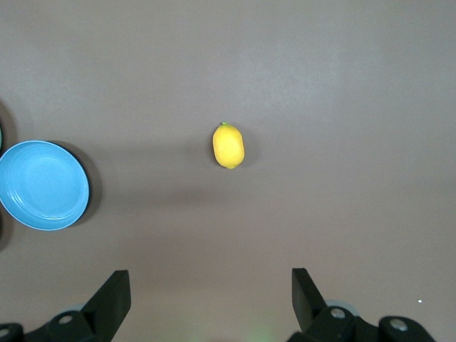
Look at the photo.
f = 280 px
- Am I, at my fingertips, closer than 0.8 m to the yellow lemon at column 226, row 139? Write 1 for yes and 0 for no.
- 1
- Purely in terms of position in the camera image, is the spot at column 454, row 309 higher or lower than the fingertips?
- lower
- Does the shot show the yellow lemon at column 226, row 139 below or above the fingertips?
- above
